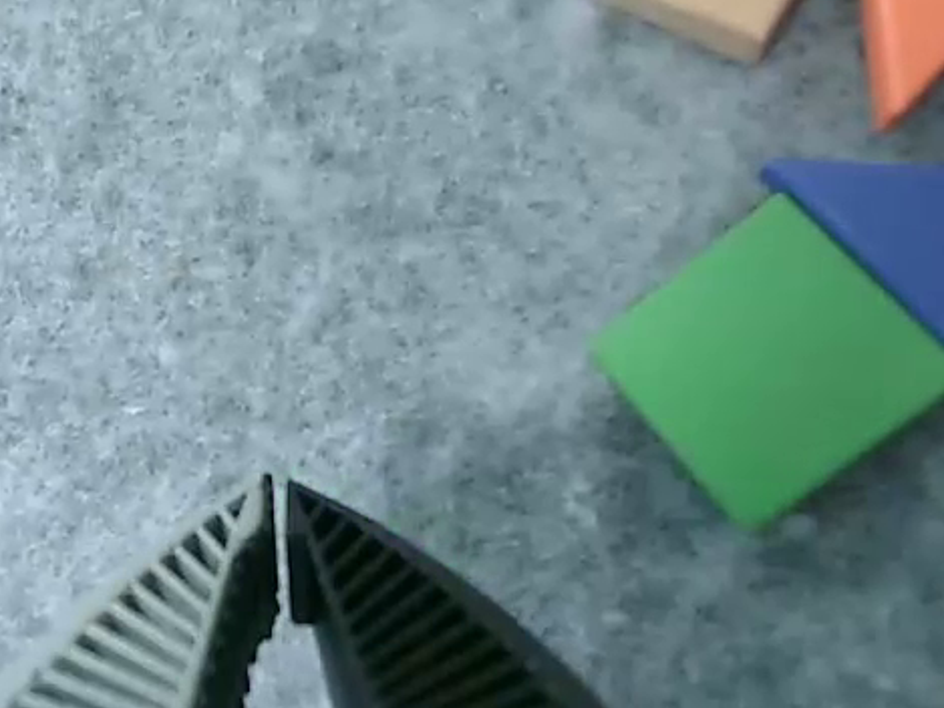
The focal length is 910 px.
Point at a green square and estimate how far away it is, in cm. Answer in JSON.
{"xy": [773, 365], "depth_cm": 12.8}
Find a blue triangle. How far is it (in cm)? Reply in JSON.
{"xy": [924, 226], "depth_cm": 12.6}
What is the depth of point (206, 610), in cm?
9.9
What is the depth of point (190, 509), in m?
0.157
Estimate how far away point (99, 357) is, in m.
0.167
